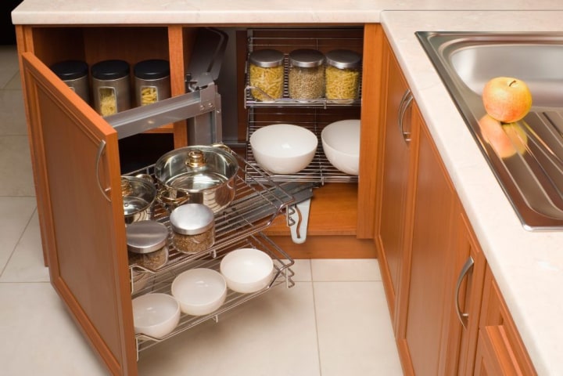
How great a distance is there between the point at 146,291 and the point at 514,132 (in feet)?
4.18

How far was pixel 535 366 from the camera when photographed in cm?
95

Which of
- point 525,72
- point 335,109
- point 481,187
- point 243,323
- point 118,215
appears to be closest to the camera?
point 481,187

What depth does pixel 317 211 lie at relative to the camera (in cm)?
259

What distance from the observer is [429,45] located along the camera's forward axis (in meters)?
1.91

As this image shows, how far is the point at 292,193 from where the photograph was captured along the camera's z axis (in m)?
2.63

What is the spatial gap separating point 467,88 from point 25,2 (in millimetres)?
1296

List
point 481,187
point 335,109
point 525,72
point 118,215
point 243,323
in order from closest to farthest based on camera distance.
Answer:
point 481,187
point 118,215
point 525,72
point 243,323
point 335,109

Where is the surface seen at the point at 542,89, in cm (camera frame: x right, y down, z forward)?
(64, -24, 194)

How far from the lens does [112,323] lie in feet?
6.23

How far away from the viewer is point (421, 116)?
168cm

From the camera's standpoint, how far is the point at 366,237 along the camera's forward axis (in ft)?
8.30

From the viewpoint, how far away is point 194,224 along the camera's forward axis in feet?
6.62

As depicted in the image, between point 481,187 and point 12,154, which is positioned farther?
point 12,154

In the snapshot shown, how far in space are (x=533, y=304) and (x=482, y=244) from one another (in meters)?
0.18

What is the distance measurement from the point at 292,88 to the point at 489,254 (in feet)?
4.71

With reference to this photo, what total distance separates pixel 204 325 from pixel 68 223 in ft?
1.79

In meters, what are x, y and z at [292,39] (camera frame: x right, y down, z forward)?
(0.04, -0.51, 2.73)

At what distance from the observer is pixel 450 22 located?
2.08m

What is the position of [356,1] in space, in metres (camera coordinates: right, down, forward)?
(0.22, -0.53, 2.28)

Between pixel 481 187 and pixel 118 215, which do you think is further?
pixel 118 215

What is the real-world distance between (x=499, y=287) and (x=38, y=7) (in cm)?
158

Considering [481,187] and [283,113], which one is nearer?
[481,187]
